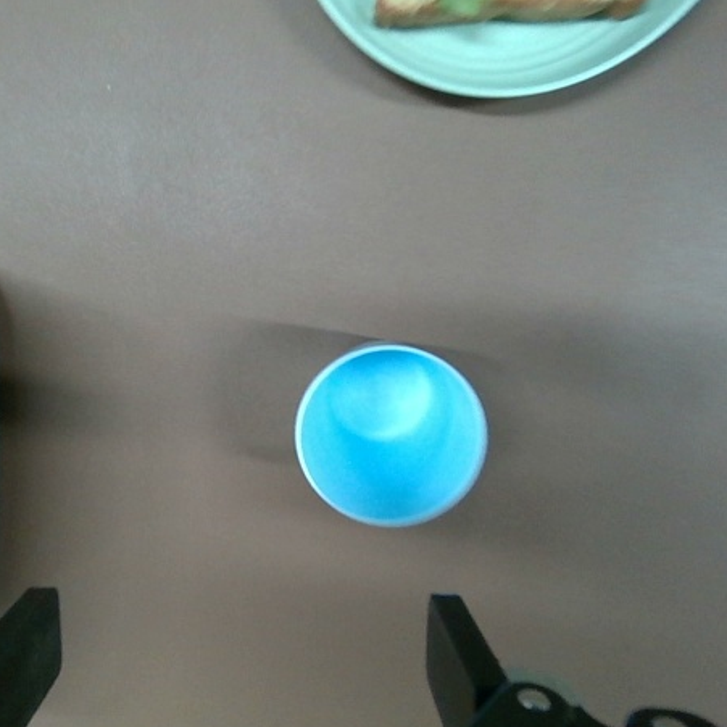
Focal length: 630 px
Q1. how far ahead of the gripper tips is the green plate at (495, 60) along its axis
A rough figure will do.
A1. 0.14 m

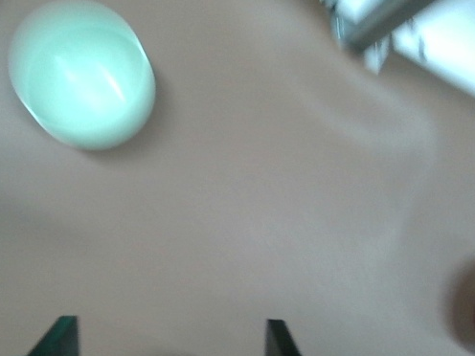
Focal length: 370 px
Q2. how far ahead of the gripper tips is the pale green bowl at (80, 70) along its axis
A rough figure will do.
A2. 0.27 m

